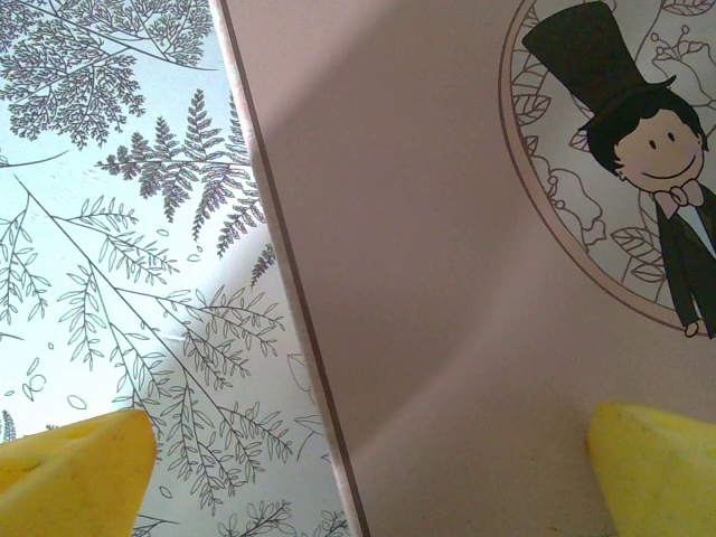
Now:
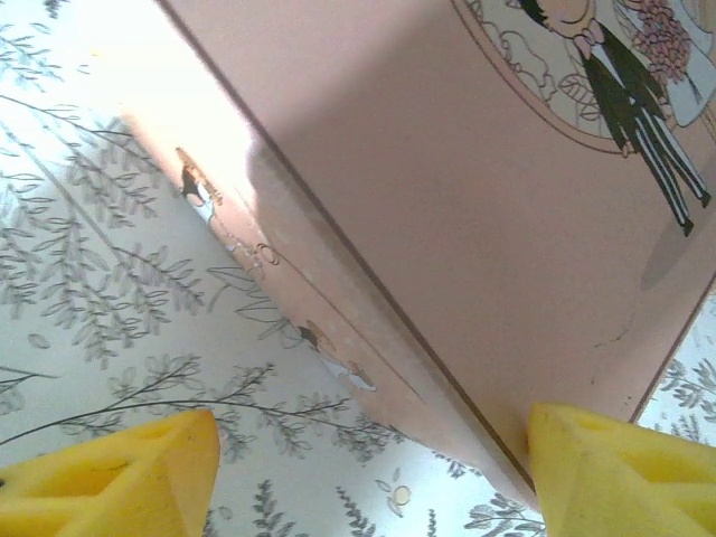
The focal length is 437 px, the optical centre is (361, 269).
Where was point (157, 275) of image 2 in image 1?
[252, 429]
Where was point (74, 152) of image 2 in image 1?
[186, 329]
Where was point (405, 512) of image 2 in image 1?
out of view
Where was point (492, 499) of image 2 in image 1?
out of view
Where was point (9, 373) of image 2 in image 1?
[146, 519]
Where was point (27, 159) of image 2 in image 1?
[154, 340]
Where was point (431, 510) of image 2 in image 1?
out of view
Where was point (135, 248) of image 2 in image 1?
[235, 406]
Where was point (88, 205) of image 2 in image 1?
[198, 372]
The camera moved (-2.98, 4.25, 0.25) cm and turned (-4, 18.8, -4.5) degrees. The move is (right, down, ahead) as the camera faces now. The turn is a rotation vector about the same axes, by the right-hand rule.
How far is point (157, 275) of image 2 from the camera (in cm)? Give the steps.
Same point in image 1: (252, 429)
Lens distortion: small
Without the rotation = (252, 429) rotated by (4, -18.8, 4.5) degrees = (71, 401)
Shift in y = 401 − 275 = 126 px
Pixels from centre = 401 − 269 = 132 px
Depth = (focal length × move down − pixels from centre × move ahead) ÷ shift = (437 × 4.25 − 132 × 0.25) ÷ 126 = (1857.25 − 33) ÷ 126 = 1824.25 ÷ 126 = 14.5 cm
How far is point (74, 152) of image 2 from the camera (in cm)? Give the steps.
Same point in image 1: (186, 329)
Lens distortion: small
Without the rotation = (186, 329) rotated by (4, -18.8, 4.5) degrees = (-16, 284)
Shift in y = 284 − 152 = 132 px
Pixels from centre = 284 − 269 = 15 px
Depth = (focal length × move down − pixels from centre × move ahead) ÷ shift = (437 × 4.25 − 15 × 0.25) ÷ 132 = (1857.25 − 3.75) ÷ 132 = 1853.5 ÷ 132 = 14.0 cm
